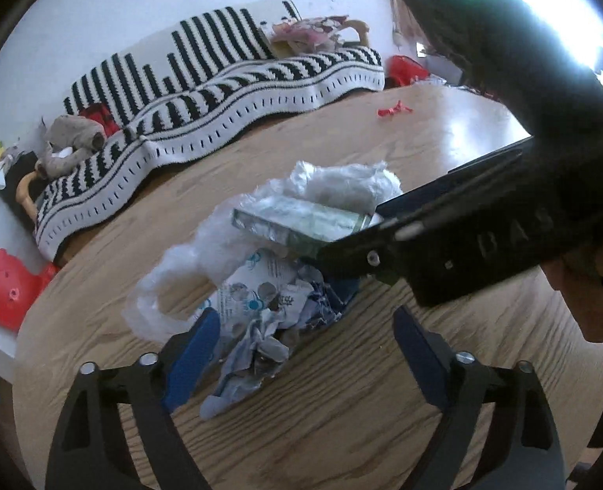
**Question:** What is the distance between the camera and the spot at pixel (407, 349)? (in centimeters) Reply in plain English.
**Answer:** It's roughly 9.1 cm from the lens.

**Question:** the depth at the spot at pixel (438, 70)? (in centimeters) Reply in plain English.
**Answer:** The depth is 171.0 cm.

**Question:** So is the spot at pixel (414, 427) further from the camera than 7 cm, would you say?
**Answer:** yep

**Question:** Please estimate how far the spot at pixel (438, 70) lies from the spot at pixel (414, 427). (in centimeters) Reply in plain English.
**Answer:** I'd say 285.1 cm.

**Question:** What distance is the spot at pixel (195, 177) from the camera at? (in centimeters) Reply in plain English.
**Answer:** 29.8 cm.

